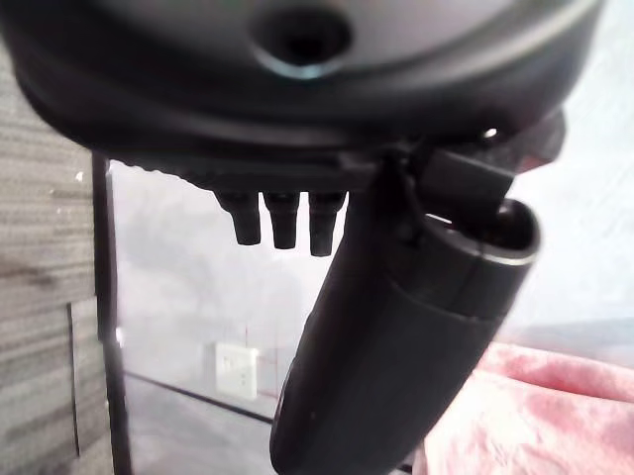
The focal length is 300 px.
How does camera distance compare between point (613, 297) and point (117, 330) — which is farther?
point (117, 330)

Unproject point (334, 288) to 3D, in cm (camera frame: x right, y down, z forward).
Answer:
(0.4, 0.9, 7.0)

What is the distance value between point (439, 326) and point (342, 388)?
0.029 metres

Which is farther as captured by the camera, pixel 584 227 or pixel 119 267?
pixel 119 267

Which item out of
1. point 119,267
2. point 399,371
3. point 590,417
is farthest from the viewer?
point 119,267

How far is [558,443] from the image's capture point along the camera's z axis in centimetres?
25.7

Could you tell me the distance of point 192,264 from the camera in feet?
2.095

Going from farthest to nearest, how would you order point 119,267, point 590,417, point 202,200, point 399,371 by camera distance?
1. point 119,267
2. point 202,200
3. point 590,417
4. point 399,371

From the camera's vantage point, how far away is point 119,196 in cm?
71.6

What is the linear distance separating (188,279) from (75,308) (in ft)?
0.888

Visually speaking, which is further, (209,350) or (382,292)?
(209,350)

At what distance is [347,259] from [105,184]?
822 millimetres

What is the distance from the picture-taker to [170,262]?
0.673 m

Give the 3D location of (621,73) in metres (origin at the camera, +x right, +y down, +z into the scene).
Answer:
(0.300, -0.173, 0.290)

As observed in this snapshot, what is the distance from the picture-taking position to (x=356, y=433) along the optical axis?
0.242 feet

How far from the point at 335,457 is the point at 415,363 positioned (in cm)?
4.1

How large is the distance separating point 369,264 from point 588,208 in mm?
381

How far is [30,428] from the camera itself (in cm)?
61.6

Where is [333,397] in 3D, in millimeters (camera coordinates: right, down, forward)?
(4, 36, 73)

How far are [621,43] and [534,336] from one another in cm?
31.0

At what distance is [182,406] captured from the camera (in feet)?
2.212

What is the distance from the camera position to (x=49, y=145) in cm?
60.0

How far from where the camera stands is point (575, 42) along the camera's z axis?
0.138 feet
